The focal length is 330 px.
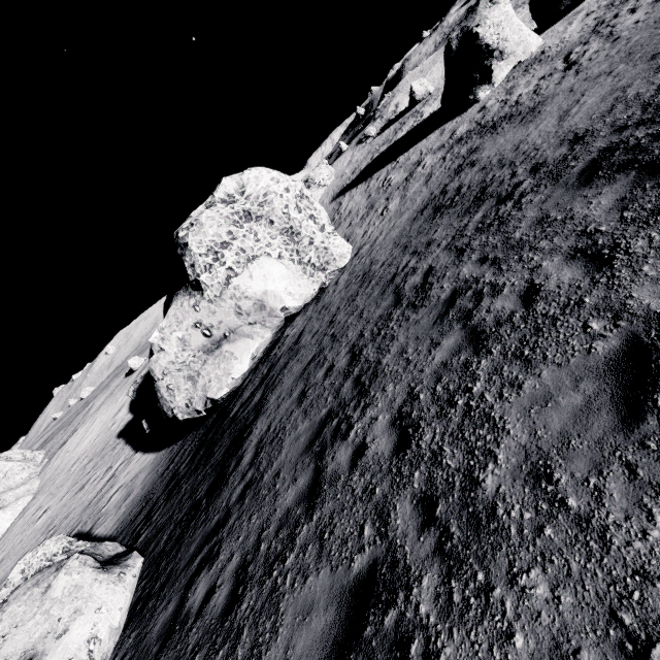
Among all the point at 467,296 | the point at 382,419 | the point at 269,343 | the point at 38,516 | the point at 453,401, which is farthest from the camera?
the point at 38,516

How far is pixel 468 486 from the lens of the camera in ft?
13.1

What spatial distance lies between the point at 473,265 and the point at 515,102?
14128mm

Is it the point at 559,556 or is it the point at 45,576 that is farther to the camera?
the point at 45,576

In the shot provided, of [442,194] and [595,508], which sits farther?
[442,194]

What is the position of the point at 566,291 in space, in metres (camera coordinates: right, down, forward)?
(3.66, -0.60, 5.10)

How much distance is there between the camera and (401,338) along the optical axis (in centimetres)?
796

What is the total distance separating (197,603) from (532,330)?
26.2 feet

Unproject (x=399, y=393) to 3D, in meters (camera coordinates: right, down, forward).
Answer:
(1.35, 1.23, 6.42)

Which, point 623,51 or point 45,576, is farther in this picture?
point 623,51

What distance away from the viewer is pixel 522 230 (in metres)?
7.41

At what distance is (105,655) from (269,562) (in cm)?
528

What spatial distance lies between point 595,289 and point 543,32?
30.0 metres

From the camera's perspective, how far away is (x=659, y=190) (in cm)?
520

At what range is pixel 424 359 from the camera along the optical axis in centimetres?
662

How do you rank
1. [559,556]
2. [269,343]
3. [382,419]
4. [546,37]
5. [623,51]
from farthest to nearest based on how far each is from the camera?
1. [546,37]
2. [269,343]
3. [623,51]
4. [382,419]
5. [559,556]

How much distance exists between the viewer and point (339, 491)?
568cm

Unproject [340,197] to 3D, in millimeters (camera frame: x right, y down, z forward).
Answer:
(1062, -13001, 32375)

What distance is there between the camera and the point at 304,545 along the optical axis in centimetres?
538

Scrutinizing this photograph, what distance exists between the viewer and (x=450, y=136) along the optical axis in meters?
20.8

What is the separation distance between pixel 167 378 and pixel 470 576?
17.6 meters

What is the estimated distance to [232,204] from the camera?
1539cm

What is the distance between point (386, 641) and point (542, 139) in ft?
43.0
